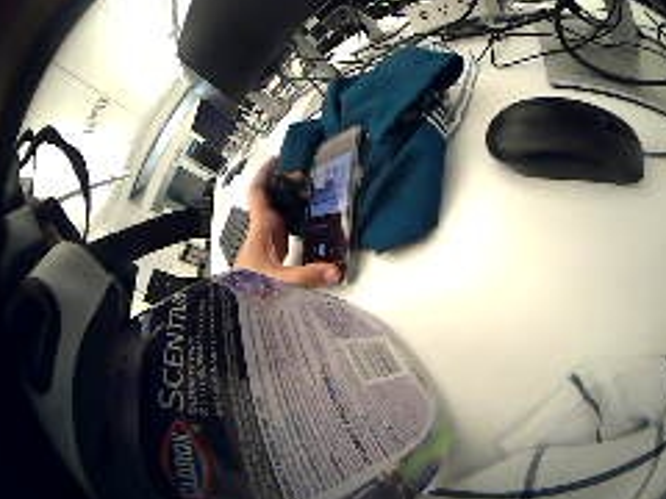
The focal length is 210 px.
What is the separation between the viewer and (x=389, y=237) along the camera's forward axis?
0.571ft

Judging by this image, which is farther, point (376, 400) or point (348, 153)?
point (348, 153)

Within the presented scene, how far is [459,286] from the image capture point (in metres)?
0.133

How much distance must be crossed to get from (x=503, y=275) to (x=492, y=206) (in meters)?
0.054

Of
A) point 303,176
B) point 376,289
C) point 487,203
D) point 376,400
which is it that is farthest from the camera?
point 303,176

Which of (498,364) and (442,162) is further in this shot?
(442,162)

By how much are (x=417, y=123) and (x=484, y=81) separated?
0.104 meters

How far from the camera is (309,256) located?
0.233 metres

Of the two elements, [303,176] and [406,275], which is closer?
[406,275]

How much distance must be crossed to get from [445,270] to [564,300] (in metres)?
0.088

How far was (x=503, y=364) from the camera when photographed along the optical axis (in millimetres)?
93

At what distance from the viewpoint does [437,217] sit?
6.15 inches

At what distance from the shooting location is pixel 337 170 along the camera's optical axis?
21.5cm

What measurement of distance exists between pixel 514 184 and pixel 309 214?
20.4 centimetres

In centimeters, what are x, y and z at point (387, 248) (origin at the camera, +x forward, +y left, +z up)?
(17.7, -4.6, 0.1)

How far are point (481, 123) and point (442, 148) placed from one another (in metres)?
0.050

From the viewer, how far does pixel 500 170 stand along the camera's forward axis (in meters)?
0.124

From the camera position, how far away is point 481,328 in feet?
0.367

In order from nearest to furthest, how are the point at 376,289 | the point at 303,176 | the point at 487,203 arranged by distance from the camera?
the point at 487,203, the point at 376,289, the point at 303,176

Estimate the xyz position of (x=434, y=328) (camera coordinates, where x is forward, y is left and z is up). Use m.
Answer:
(0.138, -0.074, -0.060)

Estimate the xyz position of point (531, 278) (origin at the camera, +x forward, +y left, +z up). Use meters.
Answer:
(0.093, -0.123, -0.018)

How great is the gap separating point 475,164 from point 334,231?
0.145 m

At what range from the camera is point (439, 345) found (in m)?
0.130
